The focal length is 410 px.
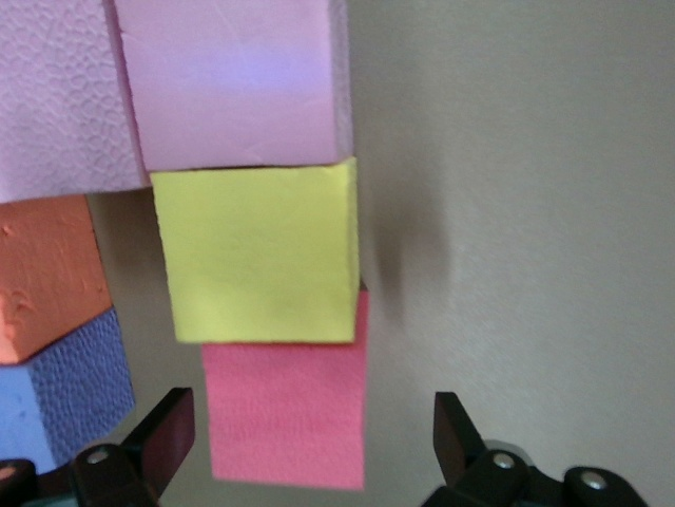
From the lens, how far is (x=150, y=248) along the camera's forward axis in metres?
0.200

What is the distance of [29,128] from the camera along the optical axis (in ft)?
0.410

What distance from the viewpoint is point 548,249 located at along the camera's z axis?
0.593ft

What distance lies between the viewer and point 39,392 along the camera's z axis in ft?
0.532

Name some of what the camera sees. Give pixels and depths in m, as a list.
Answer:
- orange block (47, 275): 0.171 m
- yellow block (258, 255): 0.132 m
- blue-purple block (69, 386): 0.178 m
- pale pink block (237, 86): 0.116 m

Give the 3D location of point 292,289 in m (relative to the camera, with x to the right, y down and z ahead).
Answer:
(-0.016, 0.010, 0.134)

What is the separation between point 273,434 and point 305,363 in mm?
33

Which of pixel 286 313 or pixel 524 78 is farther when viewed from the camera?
pixel 524 78

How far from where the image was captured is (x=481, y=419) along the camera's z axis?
0.680ft

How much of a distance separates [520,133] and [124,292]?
20.1 centimetres

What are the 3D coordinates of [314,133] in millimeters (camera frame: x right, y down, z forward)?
(-7, -35, 116)

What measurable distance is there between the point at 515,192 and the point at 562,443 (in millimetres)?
132

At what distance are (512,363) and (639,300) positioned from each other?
2.47 inches

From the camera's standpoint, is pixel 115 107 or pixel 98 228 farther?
pixel 98 228

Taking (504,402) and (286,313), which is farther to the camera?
(504,402)

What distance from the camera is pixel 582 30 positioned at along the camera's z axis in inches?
6.16

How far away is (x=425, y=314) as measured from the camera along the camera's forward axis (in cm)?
19.4

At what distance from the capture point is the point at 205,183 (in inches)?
4.98
